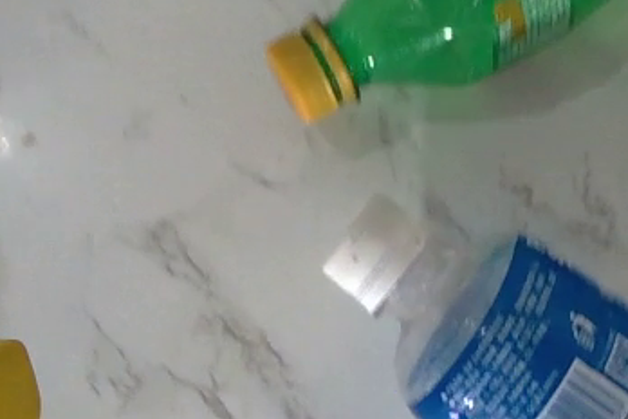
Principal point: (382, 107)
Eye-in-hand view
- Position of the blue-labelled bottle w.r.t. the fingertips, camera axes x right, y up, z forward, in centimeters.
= 3.9, -3.1, 9.0
